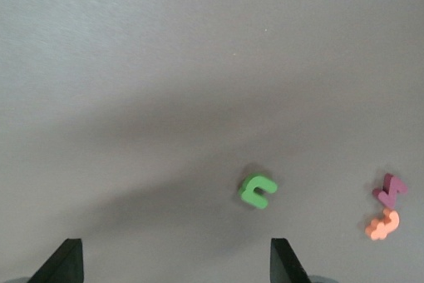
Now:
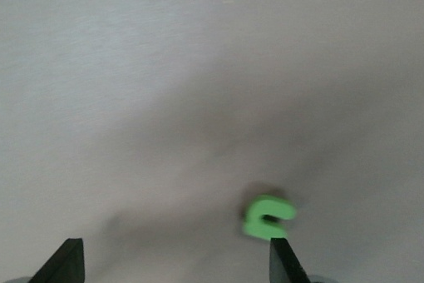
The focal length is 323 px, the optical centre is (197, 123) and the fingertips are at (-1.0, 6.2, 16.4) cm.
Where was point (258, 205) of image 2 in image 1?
[254, 179]
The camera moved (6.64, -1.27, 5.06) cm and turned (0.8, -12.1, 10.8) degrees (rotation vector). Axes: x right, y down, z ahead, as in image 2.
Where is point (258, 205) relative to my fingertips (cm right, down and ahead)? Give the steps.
Same point in image 1: (254, 179)
Lens distortion: small
With the camera's turn undone = (254, 179) rotated by (-0.8, 12.1, -10.8) degrees = (339, 168)
Shift in x = 339 − 258 = 81 px
Pixels from centre = 339 − 197 = 142 px
Depth = (focal length × move right − pixels from centre × move ahead) ÷ shift = (323 × 6.64 − 142 × 5.06) ÷ 81 = (2144.72 − 718.52) ÷ 81 = 1426.2 ÷ 81 = 17.6 cm
Right of the camera = (x − centre x) × depth ÷ focal length = (258 − 197) × 17.6 ÷ 323 = 3.3 cm
Down from the camera = (y − centre y) × depth ÷ focal length = (205 − 123) × 17.6 ÷ 323 = 4.5 cm
From the fingertips = (right, down, depth) − fingertips = (3.3, 4.5, 17.6) − (-1.0, 6.2, 16.4) = (4.3, -1.7, 1.2) cm
Would closing now pinch that exact spot? maybe
